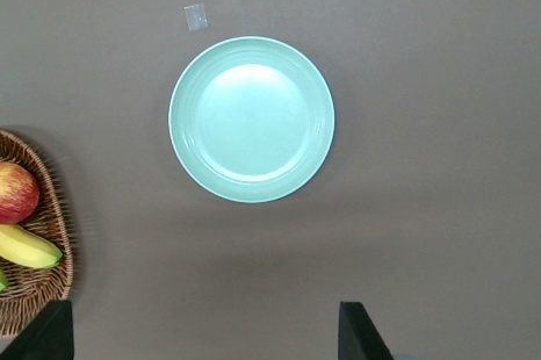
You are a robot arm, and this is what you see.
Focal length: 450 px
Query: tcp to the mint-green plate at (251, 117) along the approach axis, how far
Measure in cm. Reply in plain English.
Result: The axial distance from the jaws to the mint-green plate at (251, 117) is 39.5 cm.
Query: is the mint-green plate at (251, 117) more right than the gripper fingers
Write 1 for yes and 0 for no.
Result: 1
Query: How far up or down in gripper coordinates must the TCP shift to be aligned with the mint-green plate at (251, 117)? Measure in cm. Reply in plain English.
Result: For the arm to point straight at the mint-green plate at (251, 117), its up/down shift in the tool frame is 5.6 cm up.
